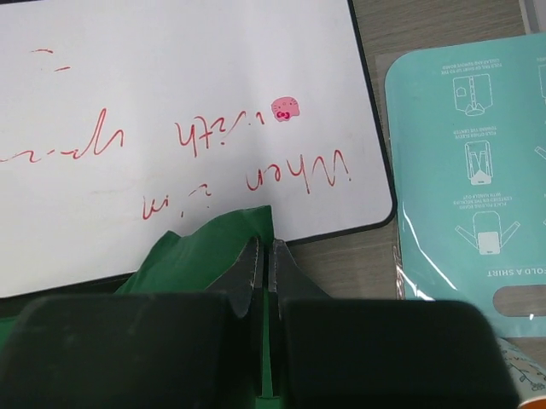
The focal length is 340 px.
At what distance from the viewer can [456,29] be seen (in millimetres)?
351

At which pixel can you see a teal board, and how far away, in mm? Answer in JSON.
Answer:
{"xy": [478, 170], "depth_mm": 340}

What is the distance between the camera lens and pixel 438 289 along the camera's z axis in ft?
1.127

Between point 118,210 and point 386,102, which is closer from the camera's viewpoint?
point 118,210

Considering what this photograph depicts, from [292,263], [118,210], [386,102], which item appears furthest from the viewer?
[386,102]

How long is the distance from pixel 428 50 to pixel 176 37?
0.875 feet

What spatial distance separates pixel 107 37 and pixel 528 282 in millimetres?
493

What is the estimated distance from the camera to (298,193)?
34.3 centimetres

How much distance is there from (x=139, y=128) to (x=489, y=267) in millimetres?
381

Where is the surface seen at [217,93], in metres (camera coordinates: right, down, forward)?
(-0.059, -0.115, 0.344)

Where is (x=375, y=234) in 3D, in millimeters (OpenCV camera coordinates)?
(109, 33, 358)

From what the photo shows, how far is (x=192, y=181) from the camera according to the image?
33.5 centimetres

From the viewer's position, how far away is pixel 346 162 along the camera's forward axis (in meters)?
0.350

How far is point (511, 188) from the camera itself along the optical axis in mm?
335

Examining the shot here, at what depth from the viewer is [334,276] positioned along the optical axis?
364 mm

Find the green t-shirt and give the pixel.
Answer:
(205, 251)

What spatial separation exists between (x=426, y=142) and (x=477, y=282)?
152 millimetres

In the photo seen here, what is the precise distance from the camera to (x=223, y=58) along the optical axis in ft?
1.141
